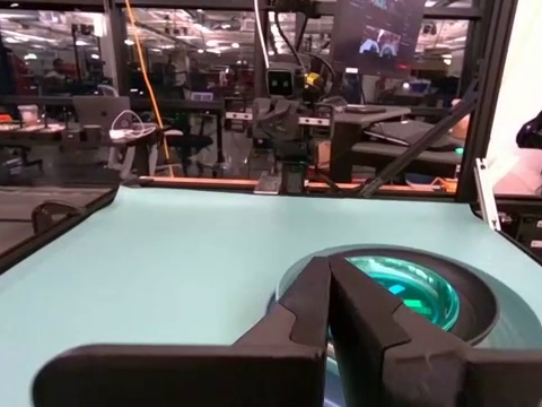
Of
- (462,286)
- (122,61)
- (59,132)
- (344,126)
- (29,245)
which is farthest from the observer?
(122,61)

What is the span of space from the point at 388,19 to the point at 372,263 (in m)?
1.07

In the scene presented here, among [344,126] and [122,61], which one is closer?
[344,126]

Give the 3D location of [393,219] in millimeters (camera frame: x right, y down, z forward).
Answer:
(222, 30, 650)

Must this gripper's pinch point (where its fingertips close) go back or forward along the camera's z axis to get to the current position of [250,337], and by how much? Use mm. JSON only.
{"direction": "back", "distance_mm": 47}

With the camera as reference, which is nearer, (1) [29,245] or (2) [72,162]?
(1) [29,245]

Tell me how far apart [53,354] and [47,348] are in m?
0.01

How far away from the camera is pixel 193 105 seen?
3.54 metres

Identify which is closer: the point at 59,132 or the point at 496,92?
the point at 496,92

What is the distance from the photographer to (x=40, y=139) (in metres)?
2.20

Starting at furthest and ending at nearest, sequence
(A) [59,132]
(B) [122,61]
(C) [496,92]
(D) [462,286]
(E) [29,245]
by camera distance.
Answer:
(B) [122,61]
(A) [59,132]
(C) [496,92]
(E) [29,245]
(D) [462,286]

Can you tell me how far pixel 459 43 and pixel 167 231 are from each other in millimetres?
3893

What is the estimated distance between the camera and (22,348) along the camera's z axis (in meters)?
0.34

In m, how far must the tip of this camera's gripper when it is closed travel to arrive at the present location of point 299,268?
0.31

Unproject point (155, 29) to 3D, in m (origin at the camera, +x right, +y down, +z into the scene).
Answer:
(-1.096, -1.650, 3.546)

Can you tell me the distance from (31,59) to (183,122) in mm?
1478

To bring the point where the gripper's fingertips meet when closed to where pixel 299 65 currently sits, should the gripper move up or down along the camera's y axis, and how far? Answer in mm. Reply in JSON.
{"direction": "up", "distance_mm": 238}

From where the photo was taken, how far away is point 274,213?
0.68 metres

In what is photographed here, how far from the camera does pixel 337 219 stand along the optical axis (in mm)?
648

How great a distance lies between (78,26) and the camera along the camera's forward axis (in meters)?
3.46

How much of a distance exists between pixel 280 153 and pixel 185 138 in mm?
2906

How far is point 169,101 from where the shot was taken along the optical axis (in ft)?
11.70

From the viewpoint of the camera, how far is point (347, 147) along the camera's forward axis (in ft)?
3.79

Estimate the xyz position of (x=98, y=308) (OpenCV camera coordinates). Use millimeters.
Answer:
(-187, 114, 406)

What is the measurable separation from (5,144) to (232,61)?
2.12 metres

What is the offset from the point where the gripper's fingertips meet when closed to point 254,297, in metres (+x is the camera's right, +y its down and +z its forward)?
(-0.035, 0.089, 0.316)

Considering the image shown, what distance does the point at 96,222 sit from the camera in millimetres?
634
